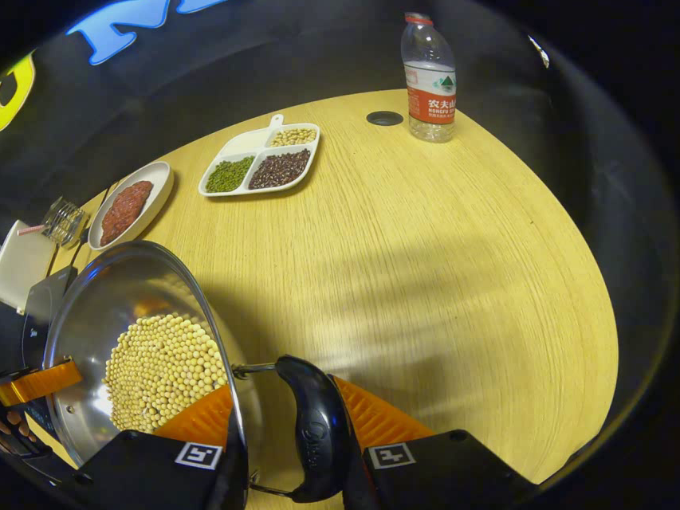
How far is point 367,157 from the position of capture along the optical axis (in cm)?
29.4

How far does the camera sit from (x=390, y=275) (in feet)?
0.677

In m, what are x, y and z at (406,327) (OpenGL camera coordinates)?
(0.051, -0.060, -0.181)

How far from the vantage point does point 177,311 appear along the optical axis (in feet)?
0.581

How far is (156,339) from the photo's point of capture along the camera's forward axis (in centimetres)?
17.0

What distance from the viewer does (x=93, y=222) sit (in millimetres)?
311

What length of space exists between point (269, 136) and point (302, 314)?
293 millimetres

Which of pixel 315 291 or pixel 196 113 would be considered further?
pixel 196 113

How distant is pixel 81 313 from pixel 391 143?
42.3 cm

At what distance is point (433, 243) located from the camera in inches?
8.52

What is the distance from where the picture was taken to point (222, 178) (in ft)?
1.005

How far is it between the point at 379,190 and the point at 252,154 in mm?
186

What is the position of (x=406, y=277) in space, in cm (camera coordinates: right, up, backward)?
(5.5, -2.0, -20.3)

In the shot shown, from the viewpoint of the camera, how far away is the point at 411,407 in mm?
147

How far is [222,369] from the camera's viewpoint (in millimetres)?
149

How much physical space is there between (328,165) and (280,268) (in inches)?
6.37

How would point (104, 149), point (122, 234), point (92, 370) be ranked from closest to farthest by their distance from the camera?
point (92, 370) → point (122, 234) → point (104, 149)

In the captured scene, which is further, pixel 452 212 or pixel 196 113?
pixel 196 113

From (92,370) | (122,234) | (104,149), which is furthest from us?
(104,149)

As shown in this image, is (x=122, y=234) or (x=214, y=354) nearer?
(x=214, y=354)

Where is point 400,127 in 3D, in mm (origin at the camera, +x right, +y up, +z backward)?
(97, 211, -327)

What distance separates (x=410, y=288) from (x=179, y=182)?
39.1 cm

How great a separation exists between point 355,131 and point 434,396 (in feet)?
1.212
